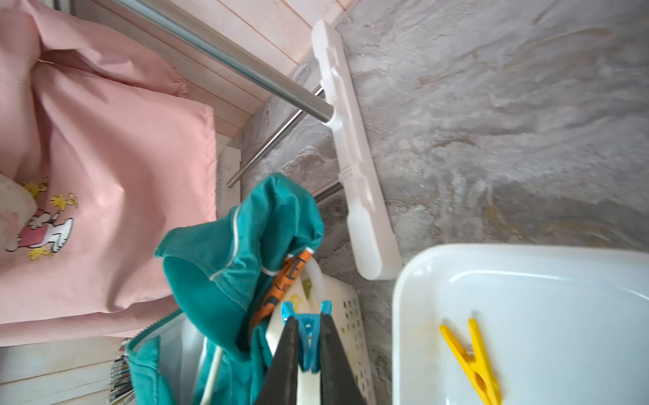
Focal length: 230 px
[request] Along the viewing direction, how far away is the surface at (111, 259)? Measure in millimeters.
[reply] ~349 mm
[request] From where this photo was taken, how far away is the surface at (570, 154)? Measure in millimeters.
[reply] ~172 mm
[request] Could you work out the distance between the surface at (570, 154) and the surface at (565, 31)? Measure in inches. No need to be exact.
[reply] ~4 in
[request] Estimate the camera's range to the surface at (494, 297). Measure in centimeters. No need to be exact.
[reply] ~19 cm
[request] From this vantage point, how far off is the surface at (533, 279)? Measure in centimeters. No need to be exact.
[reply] ~17 cm
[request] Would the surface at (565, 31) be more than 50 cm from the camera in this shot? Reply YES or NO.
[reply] NO
